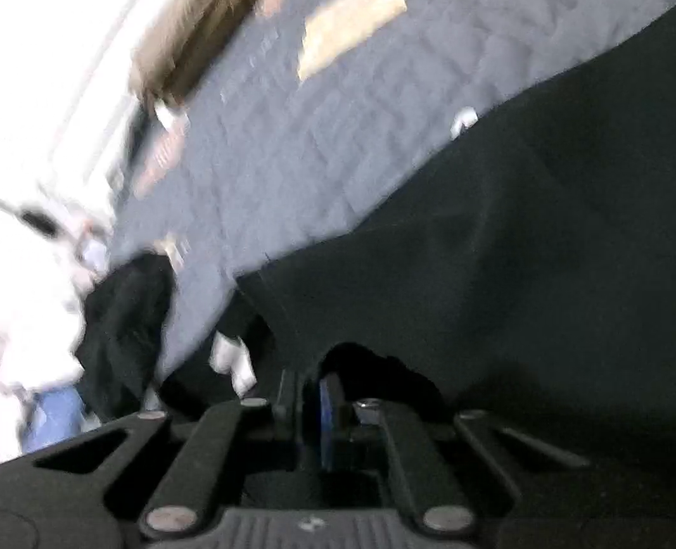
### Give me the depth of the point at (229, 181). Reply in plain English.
Looks like 63.6 centimetres.

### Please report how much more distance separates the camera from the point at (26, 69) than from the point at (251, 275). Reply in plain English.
About 91.9 centimetres further away.

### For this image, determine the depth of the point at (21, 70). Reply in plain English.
It's 123.0 centimetres away.

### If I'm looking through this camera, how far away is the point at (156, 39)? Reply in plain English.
I'd estimate 104.9 centimetres.

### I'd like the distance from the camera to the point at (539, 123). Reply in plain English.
Estimated at 21.0 centimetres.

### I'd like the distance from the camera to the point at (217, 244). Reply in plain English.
56.8 centimetres, roughly.

